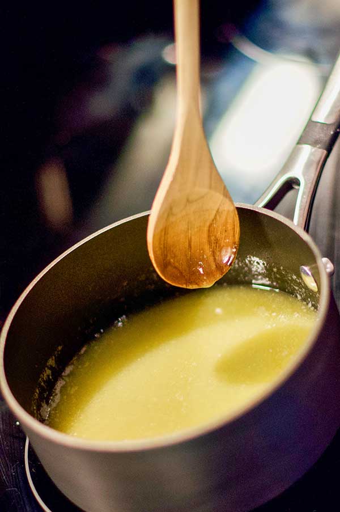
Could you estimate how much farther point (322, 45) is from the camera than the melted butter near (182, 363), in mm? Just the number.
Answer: 183
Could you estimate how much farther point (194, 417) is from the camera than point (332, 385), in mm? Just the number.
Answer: 51
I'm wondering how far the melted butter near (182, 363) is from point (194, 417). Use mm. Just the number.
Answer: 38
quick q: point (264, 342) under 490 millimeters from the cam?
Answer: yes
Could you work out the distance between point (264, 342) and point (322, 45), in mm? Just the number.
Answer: 274
